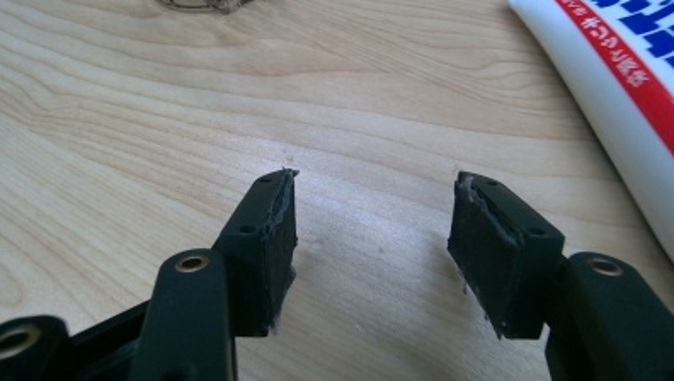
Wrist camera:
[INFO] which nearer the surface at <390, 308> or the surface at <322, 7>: The surface at <390, 308>.
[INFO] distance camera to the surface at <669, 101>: 3.9 inches.
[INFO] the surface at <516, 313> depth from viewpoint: 2.8 inches.
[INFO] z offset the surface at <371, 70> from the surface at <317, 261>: 1.5 inches.
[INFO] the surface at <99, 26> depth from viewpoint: 7.0 inches.
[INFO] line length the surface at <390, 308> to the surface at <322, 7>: 5.5 inches.
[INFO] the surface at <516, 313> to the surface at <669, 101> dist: 3.1 inches.
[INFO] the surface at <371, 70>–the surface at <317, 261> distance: 3.3 inches.
